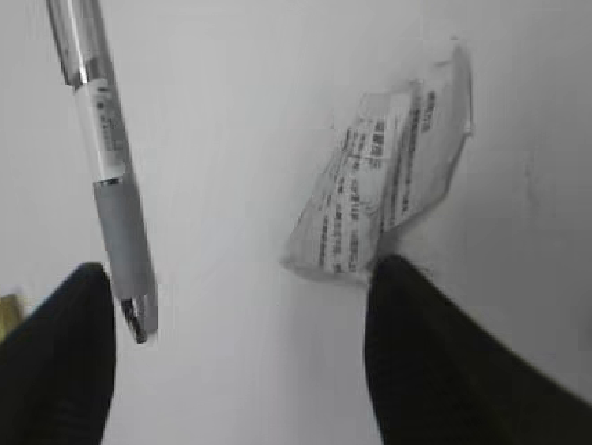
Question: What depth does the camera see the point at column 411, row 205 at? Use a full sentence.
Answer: The point at column 411, row 205 is at a depth of 204 millimeters.

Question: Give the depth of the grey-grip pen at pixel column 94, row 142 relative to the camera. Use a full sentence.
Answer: The distance between the lens and the grey-grip pen at pixel column 94, row 142 is 217 millimeters.

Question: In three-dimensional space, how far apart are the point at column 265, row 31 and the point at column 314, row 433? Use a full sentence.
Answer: Taking depth into account, the point at column 265, row 31 and the point at column 314, row 433 are 133 millimeters apart.

